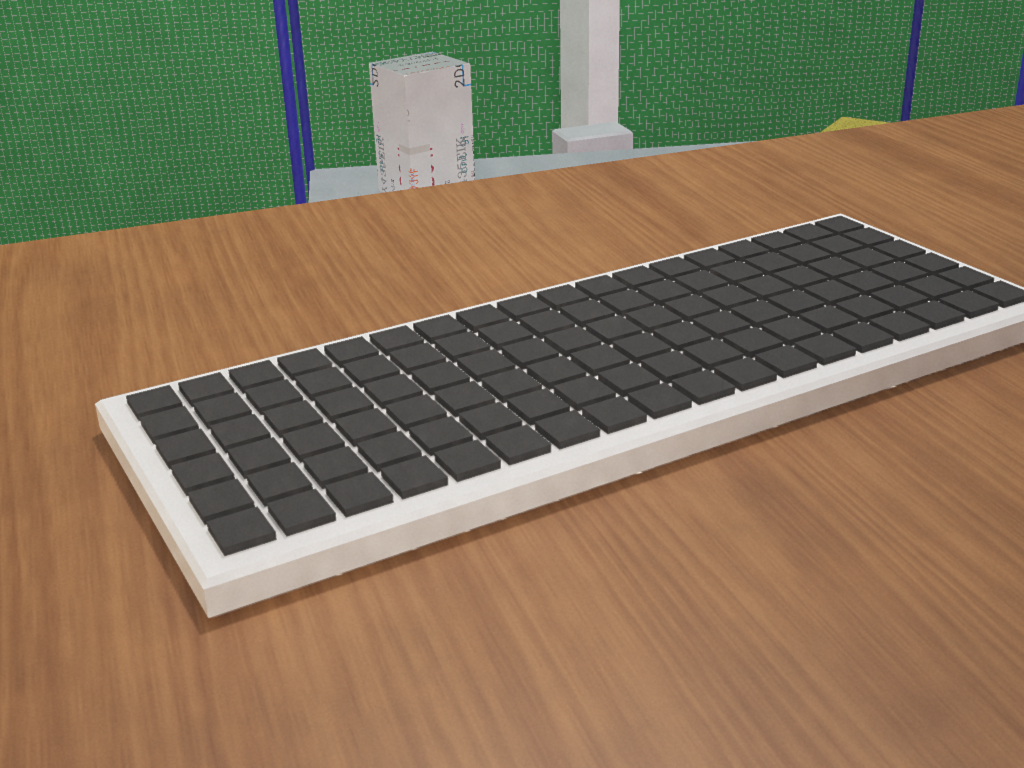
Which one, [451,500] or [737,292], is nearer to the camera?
[451,500]

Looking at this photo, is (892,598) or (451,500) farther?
(451,500)

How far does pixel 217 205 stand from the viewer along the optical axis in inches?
102.39

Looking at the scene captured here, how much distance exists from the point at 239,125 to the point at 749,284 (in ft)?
7.12

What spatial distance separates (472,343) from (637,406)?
77mm

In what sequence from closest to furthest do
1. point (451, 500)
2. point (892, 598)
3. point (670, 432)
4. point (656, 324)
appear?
point (892, 598), point (451, 500), point (670, 432), point (656, 324)

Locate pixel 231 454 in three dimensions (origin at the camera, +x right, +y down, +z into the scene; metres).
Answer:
(-0.092, 0.023, 0.407)

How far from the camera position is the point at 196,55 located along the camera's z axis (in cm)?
245.7

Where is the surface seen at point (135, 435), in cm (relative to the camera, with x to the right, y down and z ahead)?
(-12.9, 1.8, 42.6)

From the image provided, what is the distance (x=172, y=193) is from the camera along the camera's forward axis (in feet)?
8.45

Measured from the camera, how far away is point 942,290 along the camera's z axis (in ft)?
1.67

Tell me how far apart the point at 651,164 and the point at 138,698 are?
1.582 feet

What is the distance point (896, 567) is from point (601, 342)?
150 mm

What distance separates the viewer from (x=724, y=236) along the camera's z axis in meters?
0.62

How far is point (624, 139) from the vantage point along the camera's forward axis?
2139 mm

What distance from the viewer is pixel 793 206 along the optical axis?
0.65 metres

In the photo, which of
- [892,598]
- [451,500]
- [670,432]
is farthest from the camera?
[670,432]

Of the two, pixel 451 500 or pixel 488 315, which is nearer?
pixel 451 500

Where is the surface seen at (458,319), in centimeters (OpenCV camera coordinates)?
(-2.2, -2.6, 50.2)

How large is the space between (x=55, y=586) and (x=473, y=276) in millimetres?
263

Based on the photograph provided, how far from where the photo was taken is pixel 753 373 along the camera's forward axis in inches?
17.65

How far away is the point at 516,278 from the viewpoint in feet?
1.89

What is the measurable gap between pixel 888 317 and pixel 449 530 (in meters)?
0.21
